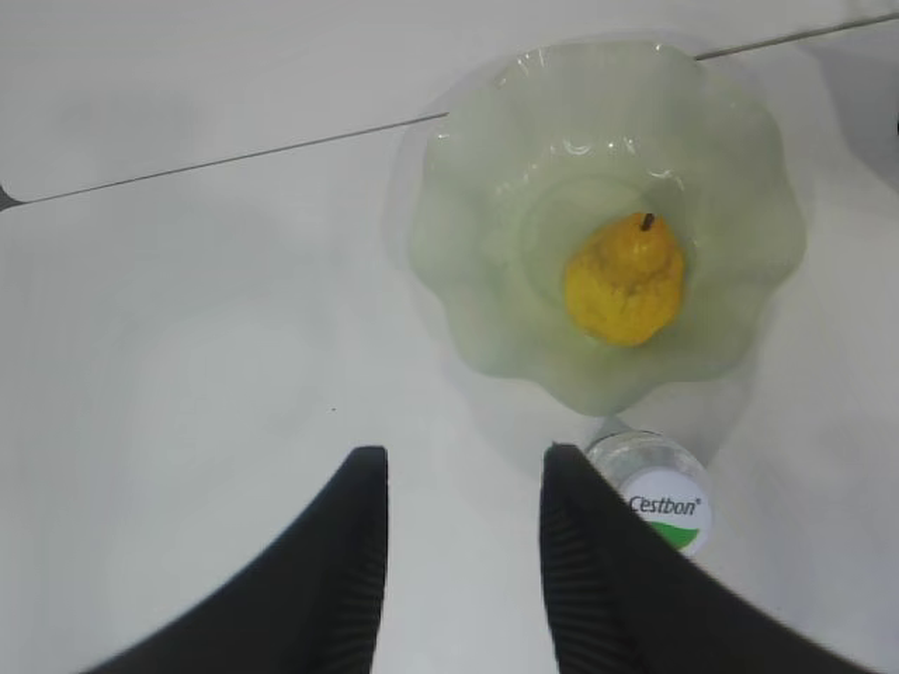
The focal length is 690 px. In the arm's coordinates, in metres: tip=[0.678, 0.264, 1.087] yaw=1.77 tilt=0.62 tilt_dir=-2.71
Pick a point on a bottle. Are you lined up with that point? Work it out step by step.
Bottle: pixel (656, 476)
Going straight down, the gripper lands at: (536, 483)
Error right in the image ≈ 0.048 m
Error up in the image ≈ 0.005 m
Image right, in the arm's axes = (cos(yaw), sin(yaw)) = (cos(1.77), sin(1.77)) = (-0.198, 0.980)
Image up, in the arm's axes = (-sin(yaw), cos(yaw)) = (-0.980, -0.198)
Move = error right * image right + error up * image up = 0.048 * (-0.198, 0.980) + 0.005 * (-0.980, -0.198) = (-0.014, 0.046) m
Target = tip + move = (0.678, 0.264) + (-0.014, 0.046) = (0.664, 0.310) m
Distance to move = sqrt((-0.014)^2 + 0.046^2) = 0.048 m
Lined up (within 0.02 m)? 0.048 >= 0.02, so no
